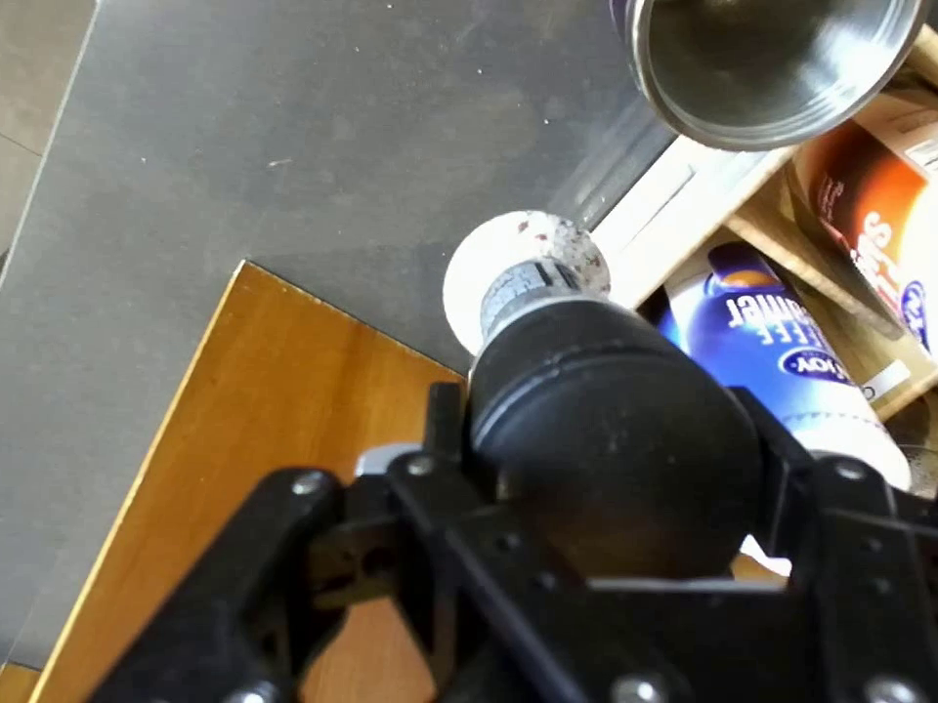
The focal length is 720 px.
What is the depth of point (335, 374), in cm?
42.1
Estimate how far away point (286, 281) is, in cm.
45.4
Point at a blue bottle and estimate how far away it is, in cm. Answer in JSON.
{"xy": [760, 340], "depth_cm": 31.6}
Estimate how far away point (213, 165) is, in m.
0.407
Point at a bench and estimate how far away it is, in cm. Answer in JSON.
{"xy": [306, 177], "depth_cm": 41.0}
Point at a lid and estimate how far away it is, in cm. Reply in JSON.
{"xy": [609, 390], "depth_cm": 12.8}
